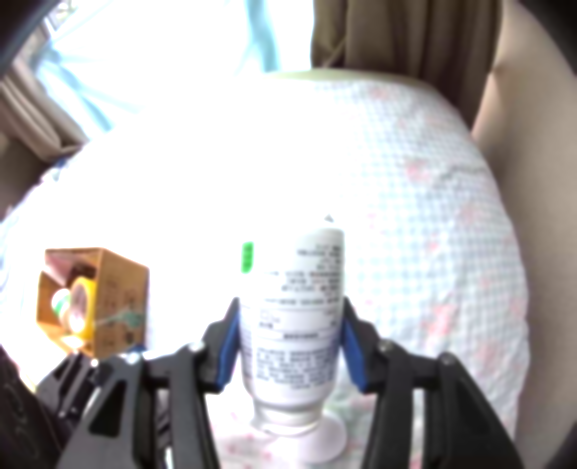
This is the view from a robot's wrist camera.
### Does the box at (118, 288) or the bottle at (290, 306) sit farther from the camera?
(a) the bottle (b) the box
b

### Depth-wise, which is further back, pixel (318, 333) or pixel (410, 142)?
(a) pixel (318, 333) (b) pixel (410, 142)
b

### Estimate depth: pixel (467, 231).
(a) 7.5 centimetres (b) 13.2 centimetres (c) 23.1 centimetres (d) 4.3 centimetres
c

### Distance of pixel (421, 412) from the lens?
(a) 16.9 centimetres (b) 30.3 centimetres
a

